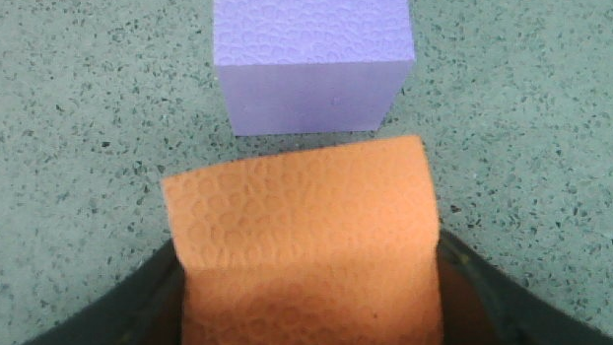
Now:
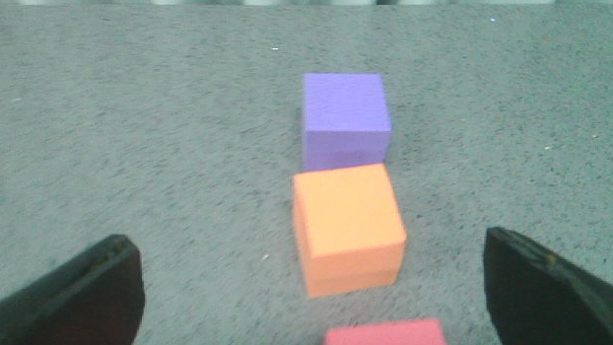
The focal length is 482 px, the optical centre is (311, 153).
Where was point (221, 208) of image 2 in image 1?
[68, 203]
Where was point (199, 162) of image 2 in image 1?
[27, 99]
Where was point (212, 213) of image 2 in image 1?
[50, 214]
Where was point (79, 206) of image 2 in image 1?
out of view
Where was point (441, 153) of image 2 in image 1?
[499, 69]
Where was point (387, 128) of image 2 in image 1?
[405, 54]
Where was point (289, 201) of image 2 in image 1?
hidden
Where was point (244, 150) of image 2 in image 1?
[119, 70]
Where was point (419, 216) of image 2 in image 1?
[452, 209]
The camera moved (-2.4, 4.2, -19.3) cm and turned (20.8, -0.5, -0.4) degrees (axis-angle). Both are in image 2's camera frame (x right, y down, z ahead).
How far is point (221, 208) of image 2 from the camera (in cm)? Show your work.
Same point in image 1: (68, 203)
Lens distortion: small
Without the rotation = (68, 203) rotated by (-20.8, 0.5, 0.4) degrees = (45, 393)
Parallax in y = 393 − 208 = 185 px
Pixels from centre = 393 − 153 = 240 px
Depth = (focal length × move down − pixels from centre × move ahead) / parallax = (482 × 4.2 − 240 × (-19.3)) / 185 = (2024.4 − (-4632)) / 185 = 6656.4 / 185 = 36.0 cm
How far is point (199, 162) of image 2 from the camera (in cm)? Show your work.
Same point in image 1: (27, 99)
Lens distortion: small
Without the rotation = (27, 99) rotated by (-20.8, 0.5, 0.4) degrees = (25, 275)
Parallax in x = 25 − 199 = -174 px
Pixels from centre = 25 − 311 = -286 px
Depth = (focal length × move right − pixels from centre × move ahead) / parallax = (482 × (-2.4) − (-286) × (-19.3)) / (-174) = (-1156.8 − 5519.8) / (-174) = -6676.6 / (-174) = 38.4 cm
